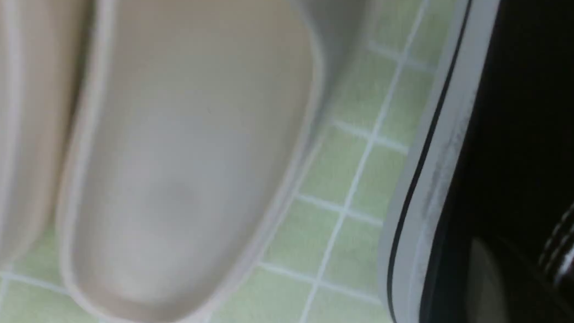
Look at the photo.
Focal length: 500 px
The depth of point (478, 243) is 4 inches.
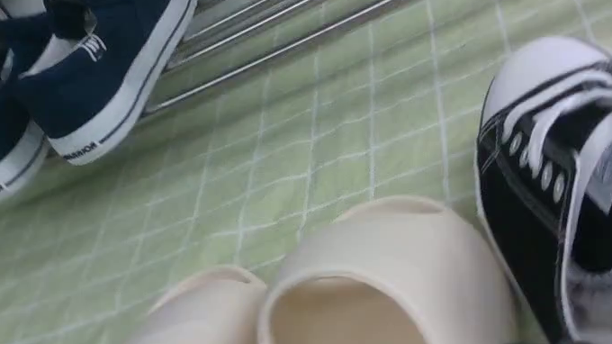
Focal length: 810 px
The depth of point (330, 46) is 27 inches.
